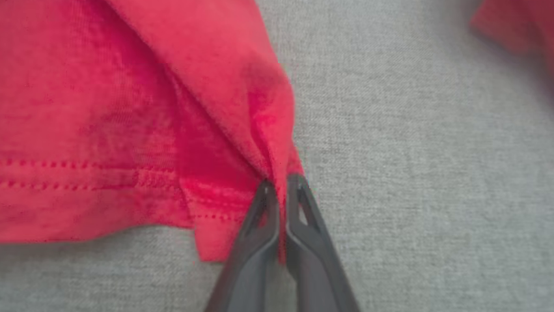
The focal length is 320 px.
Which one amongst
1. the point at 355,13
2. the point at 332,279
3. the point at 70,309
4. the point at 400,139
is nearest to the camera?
the point at 332,279

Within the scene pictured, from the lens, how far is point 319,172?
0.11 meters

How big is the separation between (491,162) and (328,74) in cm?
7.0

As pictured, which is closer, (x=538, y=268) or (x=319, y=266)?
(x=319, y=266)

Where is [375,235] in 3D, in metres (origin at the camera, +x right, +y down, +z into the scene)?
(0.031, 0.025, 0.106)

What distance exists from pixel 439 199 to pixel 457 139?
0.03 m

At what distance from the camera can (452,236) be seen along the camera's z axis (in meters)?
0.11

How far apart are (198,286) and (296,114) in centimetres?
6.5

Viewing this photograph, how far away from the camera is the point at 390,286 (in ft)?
0.33

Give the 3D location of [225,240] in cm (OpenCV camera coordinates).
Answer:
(-1.5, 2.5, 9.8)

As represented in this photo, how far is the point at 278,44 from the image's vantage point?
0.13 metres

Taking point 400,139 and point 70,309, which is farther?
point 400,139

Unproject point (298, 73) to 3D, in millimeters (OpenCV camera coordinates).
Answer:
(8, -32, 126)

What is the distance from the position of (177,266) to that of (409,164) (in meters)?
0.08

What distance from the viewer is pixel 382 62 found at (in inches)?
5.26

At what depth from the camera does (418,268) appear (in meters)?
0.10

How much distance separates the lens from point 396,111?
0.12m

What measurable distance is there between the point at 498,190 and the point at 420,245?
0.04 m

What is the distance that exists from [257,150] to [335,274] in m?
0.04

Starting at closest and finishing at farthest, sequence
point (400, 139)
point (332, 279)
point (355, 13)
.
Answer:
point (332, 279) < point (400, 139) < point (355, 13)

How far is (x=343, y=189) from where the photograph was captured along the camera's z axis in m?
0.11

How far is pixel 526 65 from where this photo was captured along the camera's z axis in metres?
0.14
